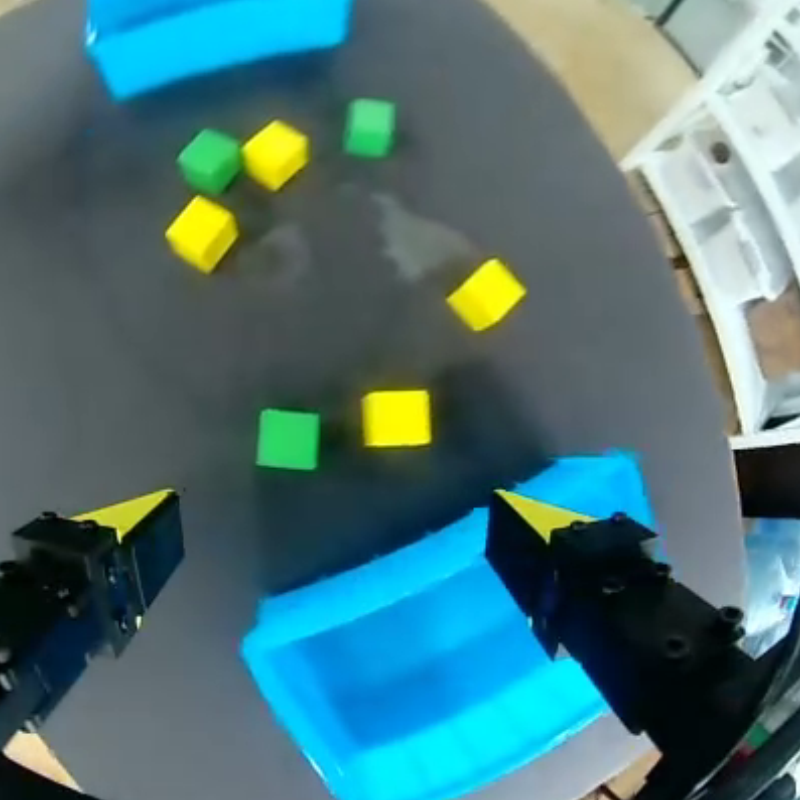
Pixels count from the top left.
**Reading the image from right to left, which do you come to first, the yellow cube seen at x=490, y=293 or the green cube seen at x=289, y=434?
A: the yellow cube
B: the green cube**
A

**From the viewpoint of someone standing in front of the camera but facing away from the lens, on which side, right or left, does the yellow cube seen at x=490, y=293 sit relative to the green cube seen at x=289, y=434?
A: left
B: right**
B

